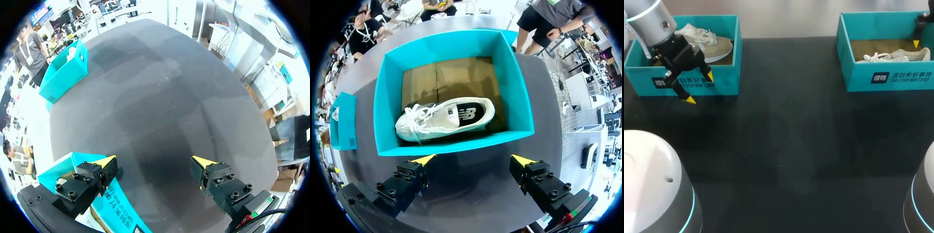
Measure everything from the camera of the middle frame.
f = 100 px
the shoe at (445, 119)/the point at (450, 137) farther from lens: the point at (450, 137)
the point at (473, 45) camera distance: 10.6 inches
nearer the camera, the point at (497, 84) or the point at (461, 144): the point at (461, 144)
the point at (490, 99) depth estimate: 13.0 inches
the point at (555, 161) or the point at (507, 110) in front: the point at (507, 110)
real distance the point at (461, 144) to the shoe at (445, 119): 3.0 inches
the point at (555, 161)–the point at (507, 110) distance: 14.8 inches
